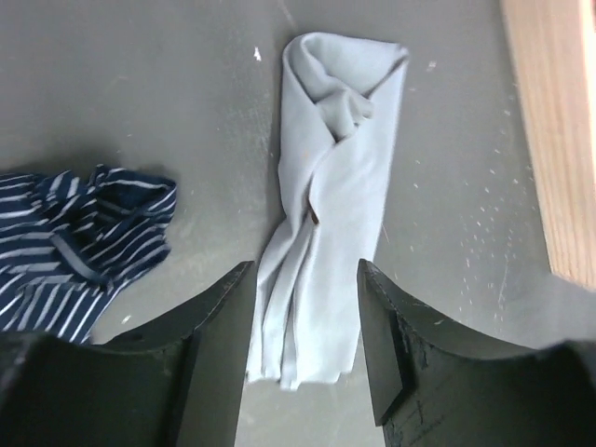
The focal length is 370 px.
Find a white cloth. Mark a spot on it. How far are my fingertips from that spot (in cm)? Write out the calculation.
Where the fingertips would meet: pixel (305, 271), depth ~ 14.9 cm
White cloth: pixel (342, 83), depth ~ 18.7 cm
Forward = object depth - fingertip depth = 18.7 - 14.9 = 3.8 cm
Right of the fingertips ~ 1.9 cm
Down from the fingertips ~ -9.2 cm
Total distance = sqrt(forward**2 + right**2 + down**2) = sqrt(3.8**2 + 1.9**2 + (-9.2)**2) = 10.1 cm
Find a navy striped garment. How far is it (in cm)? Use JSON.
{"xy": [77, 241], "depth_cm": 15.0}
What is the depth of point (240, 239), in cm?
21.4
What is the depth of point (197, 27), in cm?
17.1
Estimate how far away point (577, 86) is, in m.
0.224
